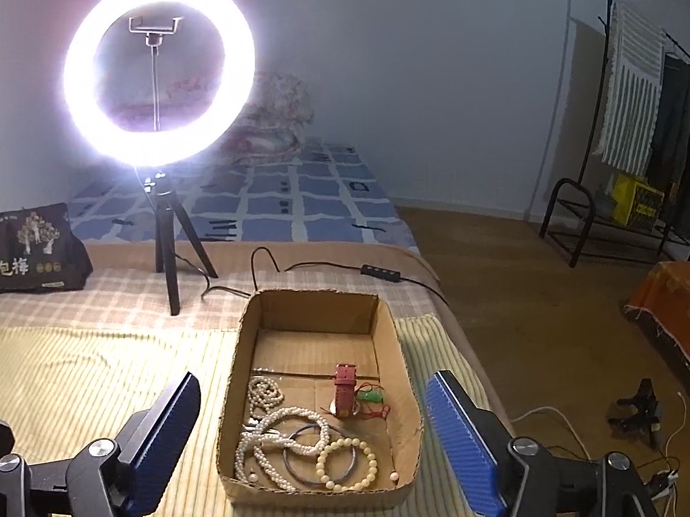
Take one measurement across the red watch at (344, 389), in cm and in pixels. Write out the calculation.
Real span ≈ 5.6 cm
Endpoints: (344, 418), (345, 363)
Apparent span = √((345 - 344)² + (418 - 363)²) = 55 px
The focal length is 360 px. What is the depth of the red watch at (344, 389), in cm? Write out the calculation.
Depth = focal length × real span / apparent span = 360 × 5.6 / 55 = 36.7 cm
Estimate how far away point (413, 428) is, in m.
0.30
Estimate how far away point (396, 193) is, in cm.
179.6
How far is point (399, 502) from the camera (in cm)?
26.4
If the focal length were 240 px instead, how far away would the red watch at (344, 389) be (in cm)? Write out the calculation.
Depth = focal length × real span / apparent span = 240 × 5.6 / 55 = 24.4 cm
